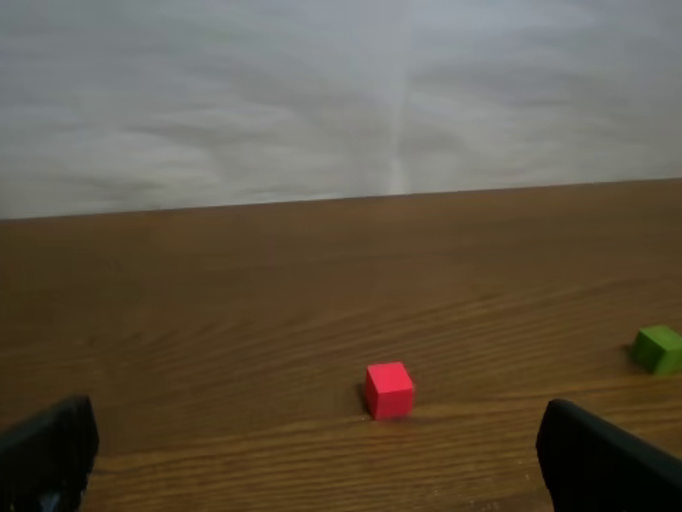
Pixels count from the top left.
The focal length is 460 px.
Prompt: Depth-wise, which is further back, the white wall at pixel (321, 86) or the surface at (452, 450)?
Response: the white wall at pixel (321, 86)

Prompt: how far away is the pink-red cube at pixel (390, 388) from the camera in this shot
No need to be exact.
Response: 12 in

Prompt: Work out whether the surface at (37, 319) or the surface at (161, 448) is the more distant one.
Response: the surface at (37, 319)

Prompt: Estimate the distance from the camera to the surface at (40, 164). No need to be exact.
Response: 22 in

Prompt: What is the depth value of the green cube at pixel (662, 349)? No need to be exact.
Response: 15 in

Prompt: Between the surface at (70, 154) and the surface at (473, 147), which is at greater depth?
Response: the surface at (473, 147)

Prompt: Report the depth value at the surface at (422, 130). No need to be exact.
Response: 26 in

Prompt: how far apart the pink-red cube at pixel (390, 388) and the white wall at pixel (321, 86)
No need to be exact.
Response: 17 in

